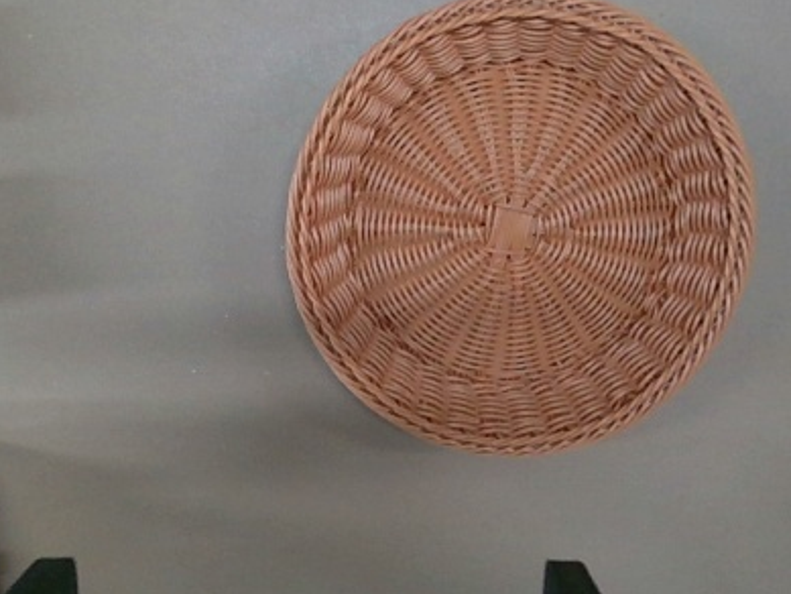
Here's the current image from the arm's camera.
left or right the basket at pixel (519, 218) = right
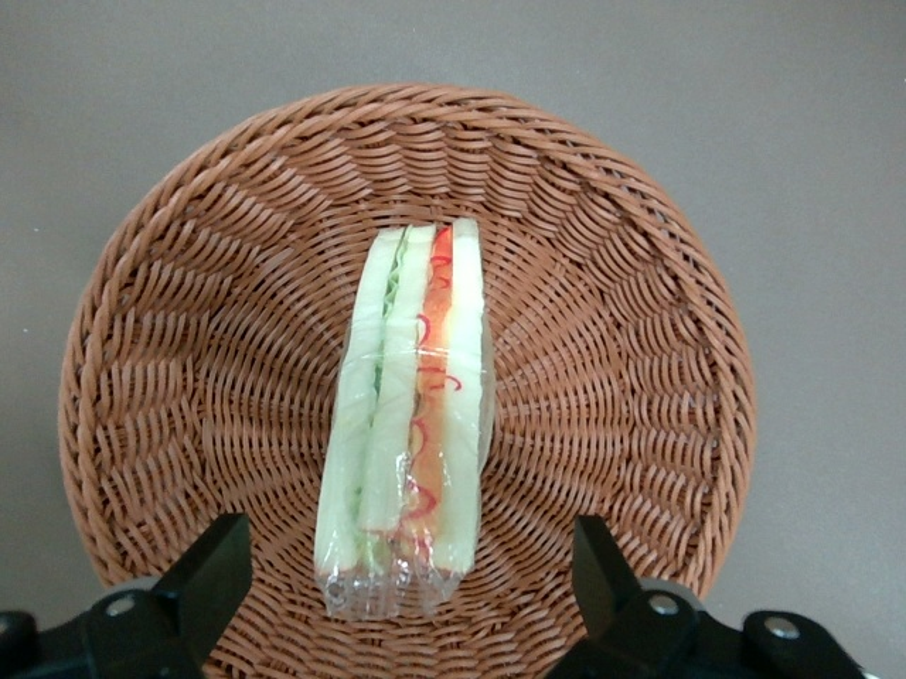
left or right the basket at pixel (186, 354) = left
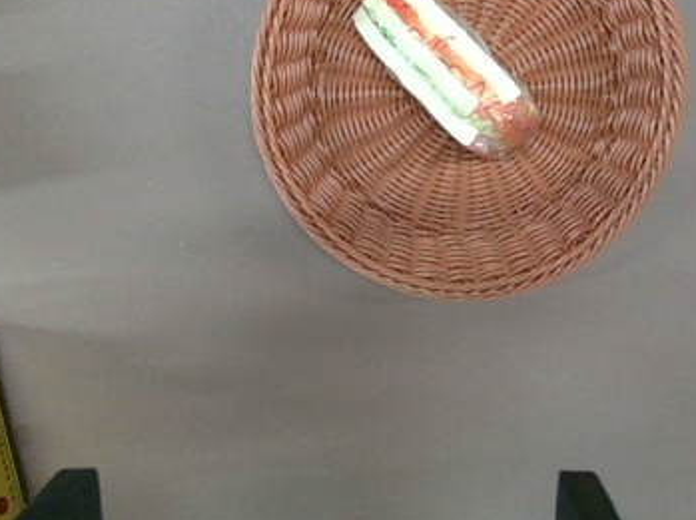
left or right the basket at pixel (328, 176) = left
